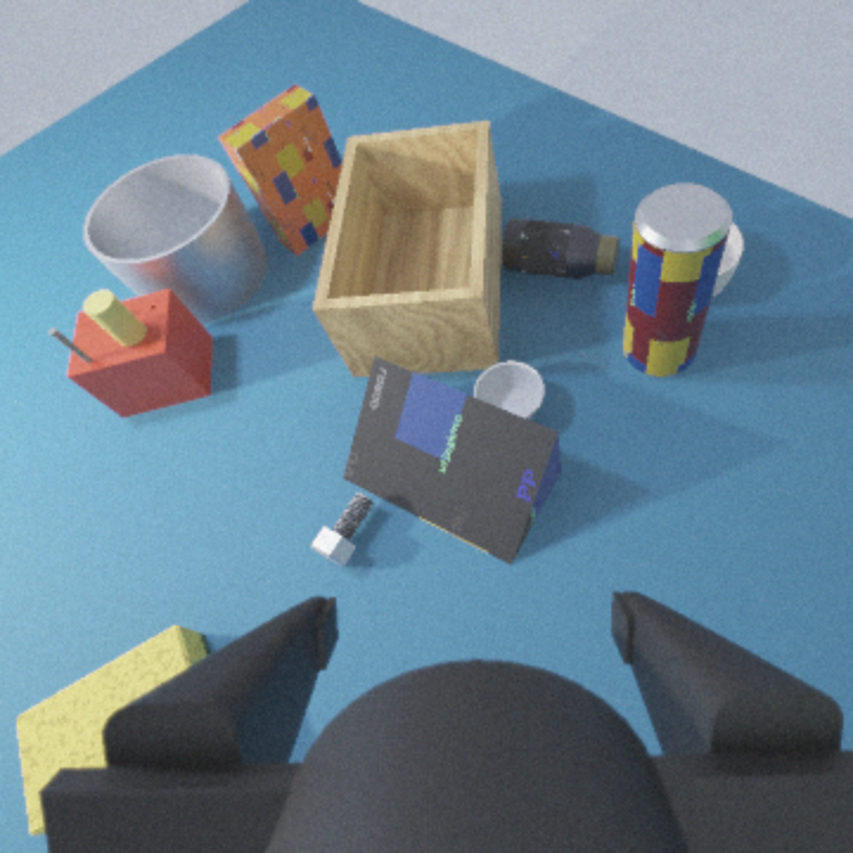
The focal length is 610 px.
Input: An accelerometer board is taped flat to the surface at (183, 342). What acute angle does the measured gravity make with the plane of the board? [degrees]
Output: 0
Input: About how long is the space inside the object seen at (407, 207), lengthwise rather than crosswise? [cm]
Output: 16.3
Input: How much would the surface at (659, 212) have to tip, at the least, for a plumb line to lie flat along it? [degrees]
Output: 89
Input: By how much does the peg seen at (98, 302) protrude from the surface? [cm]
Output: 3.8
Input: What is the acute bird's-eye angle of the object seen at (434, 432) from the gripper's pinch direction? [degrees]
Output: 31
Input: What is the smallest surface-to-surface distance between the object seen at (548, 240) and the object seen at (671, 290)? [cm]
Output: 4.4
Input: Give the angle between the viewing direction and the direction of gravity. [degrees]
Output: 32
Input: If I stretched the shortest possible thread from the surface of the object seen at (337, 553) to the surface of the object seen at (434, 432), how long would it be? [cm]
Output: 0.9
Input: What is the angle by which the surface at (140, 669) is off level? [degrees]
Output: 0
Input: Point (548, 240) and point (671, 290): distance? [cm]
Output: 14.3
